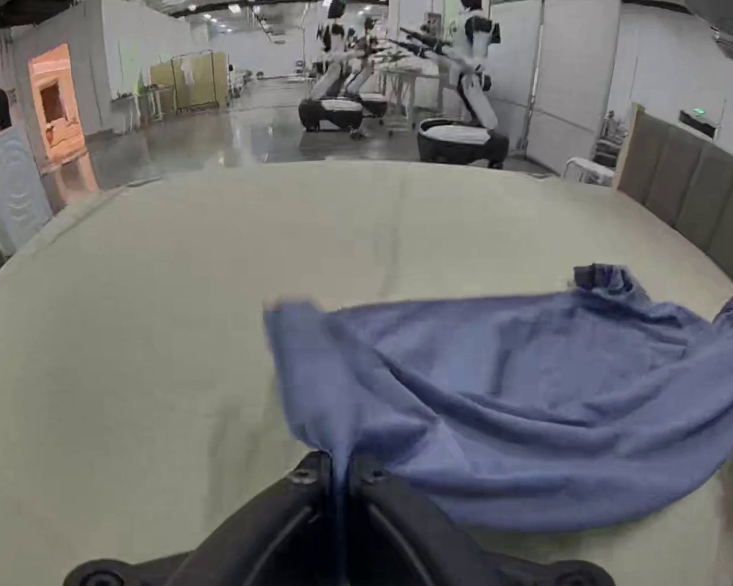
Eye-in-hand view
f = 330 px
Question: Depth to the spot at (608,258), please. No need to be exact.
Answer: Approx. 57 centimeters.

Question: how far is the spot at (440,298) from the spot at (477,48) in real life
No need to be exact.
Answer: Approx. 234 centimeters.

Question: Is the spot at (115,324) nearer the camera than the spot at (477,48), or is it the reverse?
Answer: The spot at (115,324).

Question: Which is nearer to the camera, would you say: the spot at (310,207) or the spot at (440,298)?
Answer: The spot at (440,298).

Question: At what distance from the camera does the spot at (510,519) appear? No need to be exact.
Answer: Approx. 16 centimeters.

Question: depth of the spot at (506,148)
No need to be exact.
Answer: Approx. 233 centimeters.

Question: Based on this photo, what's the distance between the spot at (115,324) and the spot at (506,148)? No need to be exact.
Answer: Approx. 274 centimeters.

